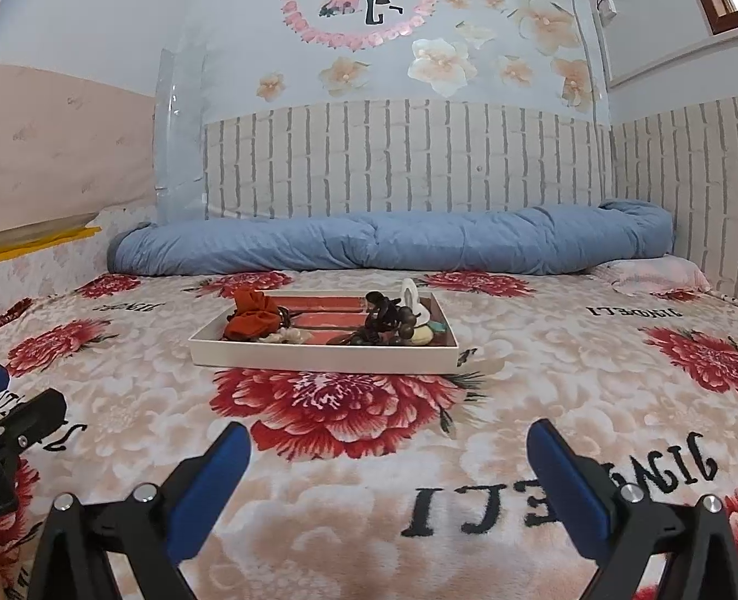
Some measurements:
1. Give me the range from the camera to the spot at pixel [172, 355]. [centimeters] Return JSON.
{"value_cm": 40.3}
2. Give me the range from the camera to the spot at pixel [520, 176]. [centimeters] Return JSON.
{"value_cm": 122.9}
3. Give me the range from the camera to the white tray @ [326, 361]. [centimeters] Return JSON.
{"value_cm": 37.2}
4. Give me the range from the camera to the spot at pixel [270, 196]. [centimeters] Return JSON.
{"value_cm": 134.2}
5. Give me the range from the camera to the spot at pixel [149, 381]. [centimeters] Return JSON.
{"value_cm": 33.8}
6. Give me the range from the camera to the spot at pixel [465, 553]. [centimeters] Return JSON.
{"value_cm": 14.6}
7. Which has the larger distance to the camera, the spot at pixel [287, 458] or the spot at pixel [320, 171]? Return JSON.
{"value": "spot at pixel [320, 171]"}
